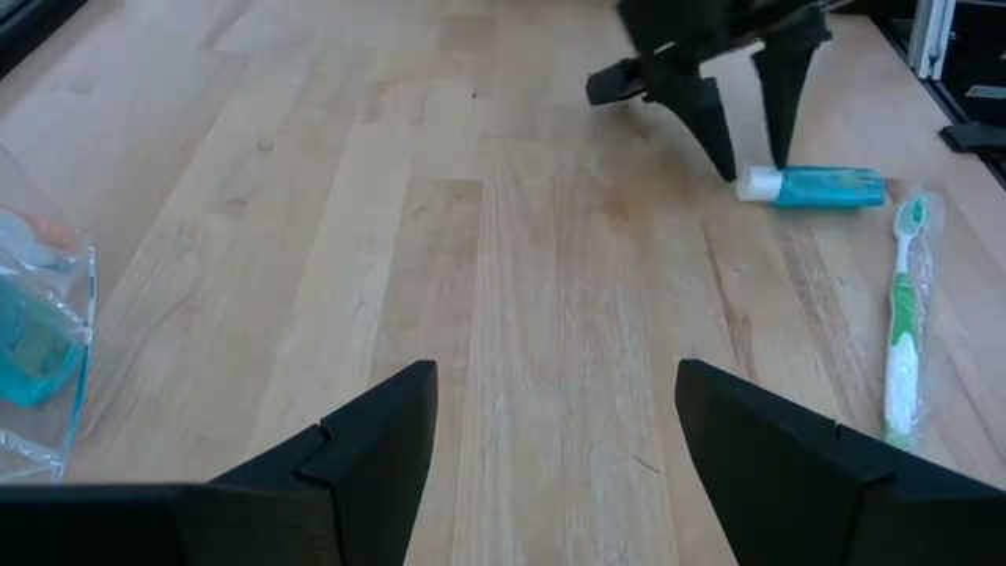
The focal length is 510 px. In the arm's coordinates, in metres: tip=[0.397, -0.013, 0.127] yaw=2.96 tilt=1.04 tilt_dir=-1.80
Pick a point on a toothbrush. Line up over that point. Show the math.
Toothbrush: at (909, 217)
Where the gripper would land: (509, 529)
Error right in the image: about 0.255 m
Error up in the image: about 0.184 m
Image right, in the arm's axes = (cos(yaw), sin(yaw)) = (cos(2.96), sin(2.96)) = (-0.984, 0.181)
Image up, in the arm's axes = (-sin(yaw), cos(yaw)) = (-0.181, -0.984)
Move = error right * image right + error up * image up = 0.255 * (-0.984, 0.181) + 0.184 * (-0.181, -0.984) = (-0.284, -0.135) m
Goal = tip + move = (0.397, -0.013) + (-0.284, -0.135) = (0.113, -0.148) m
Length of the move = sqrt((-0.284)^2 + (-0.135)^2) = 0.314 m
Lined up to begin with (within 0.02 m)? 0.314 >= 0.02, so no
